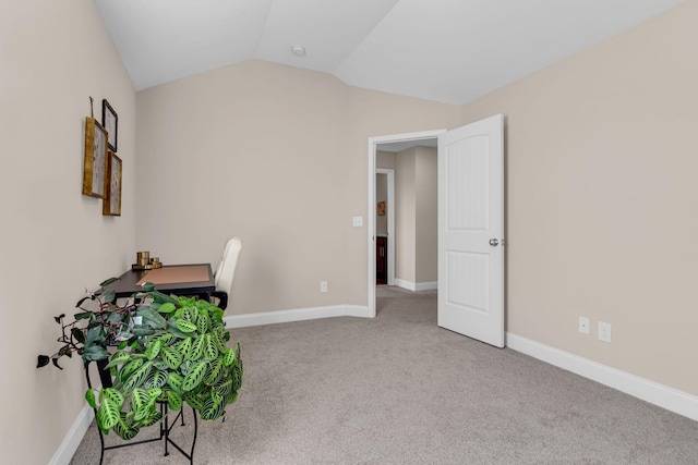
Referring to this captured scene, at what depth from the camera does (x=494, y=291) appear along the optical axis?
311 centimetres

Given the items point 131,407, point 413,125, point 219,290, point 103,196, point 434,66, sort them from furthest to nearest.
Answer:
point 413,125 → point 434,66 → point 219,290 → point 103,196 → point 131,407

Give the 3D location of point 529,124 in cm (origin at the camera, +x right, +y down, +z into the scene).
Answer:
(143, -86, 297)

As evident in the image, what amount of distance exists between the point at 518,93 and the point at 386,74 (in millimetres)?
1227

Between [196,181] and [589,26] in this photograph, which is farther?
[196,181]

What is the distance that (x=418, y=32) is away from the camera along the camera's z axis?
2.88 m

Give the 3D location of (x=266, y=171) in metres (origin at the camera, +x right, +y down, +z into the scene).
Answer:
(-0.85, -0.63, 3.85)

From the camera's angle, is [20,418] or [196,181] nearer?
[20,418]

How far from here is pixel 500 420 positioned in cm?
193

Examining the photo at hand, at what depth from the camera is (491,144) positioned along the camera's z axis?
3.12m

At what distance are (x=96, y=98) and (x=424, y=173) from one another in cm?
475

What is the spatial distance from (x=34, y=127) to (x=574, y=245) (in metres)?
3.02

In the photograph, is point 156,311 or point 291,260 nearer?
point 156,311

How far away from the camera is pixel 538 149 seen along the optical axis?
290cm

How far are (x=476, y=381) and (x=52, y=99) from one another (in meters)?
2.66

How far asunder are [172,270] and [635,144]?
10.4 feet

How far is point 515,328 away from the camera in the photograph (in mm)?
3084

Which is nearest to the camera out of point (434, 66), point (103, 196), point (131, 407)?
point (131, 407)

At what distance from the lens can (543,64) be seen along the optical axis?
2799 millimetres

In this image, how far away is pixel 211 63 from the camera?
3453mm

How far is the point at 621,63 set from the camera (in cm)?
233

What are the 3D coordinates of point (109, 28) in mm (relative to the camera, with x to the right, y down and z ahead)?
(-1478, -1260, 2312)

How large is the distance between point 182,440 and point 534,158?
297cm
